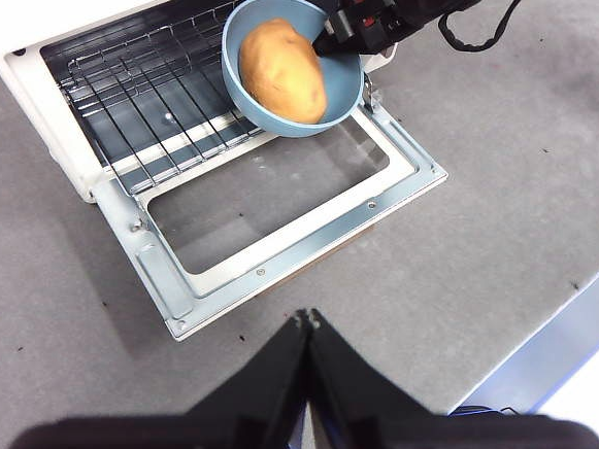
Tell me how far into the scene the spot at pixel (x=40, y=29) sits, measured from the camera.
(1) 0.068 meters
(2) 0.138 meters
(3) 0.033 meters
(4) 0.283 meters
4
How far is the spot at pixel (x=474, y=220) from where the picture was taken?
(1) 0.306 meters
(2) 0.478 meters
2
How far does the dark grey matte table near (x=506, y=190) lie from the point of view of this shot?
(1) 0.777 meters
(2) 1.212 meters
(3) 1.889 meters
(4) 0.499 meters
4
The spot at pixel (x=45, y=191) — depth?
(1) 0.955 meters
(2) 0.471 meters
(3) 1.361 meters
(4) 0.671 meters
2
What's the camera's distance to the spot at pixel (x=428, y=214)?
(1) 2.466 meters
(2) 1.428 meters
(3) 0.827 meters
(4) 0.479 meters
4
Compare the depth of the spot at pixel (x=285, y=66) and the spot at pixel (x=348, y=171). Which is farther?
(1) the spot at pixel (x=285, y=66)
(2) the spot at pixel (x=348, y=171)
2
